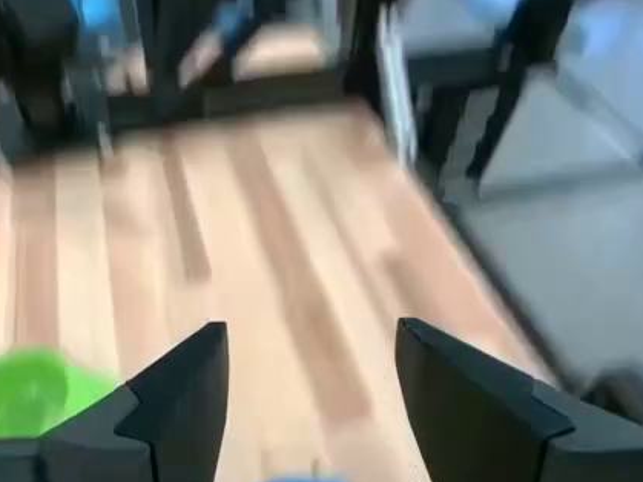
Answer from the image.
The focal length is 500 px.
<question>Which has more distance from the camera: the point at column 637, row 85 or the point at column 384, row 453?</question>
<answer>point at column 637, row 85</answer>
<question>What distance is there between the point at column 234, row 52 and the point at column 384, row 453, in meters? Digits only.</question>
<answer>0.435</answer>
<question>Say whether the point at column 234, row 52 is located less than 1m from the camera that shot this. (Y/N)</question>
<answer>Y</answer>
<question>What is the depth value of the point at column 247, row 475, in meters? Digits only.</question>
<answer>0.327</answer>
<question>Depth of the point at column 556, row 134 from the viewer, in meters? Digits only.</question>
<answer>2.137</answer>
